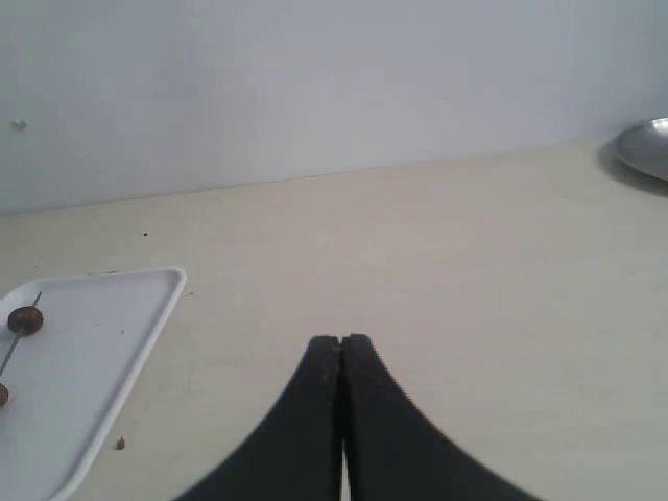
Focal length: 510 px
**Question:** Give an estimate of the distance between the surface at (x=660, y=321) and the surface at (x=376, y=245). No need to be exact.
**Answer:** roughly 10 inches

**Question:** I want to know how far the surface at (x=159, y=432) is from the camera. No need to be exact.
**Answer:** roughly 14 inches

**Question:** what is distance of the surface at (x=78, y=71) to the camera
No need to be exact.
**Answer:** roughly 24 inches

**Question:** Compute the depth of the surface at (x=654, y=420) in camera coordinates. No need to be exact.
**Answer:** roughly 12 inches

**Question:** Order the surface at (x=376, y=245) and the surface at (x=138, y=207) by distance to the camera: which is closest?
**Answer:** the surface at (x=376, y=245)

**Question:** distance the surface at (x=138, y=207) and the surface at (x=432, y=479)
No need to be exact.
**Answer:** roughly 27 inches

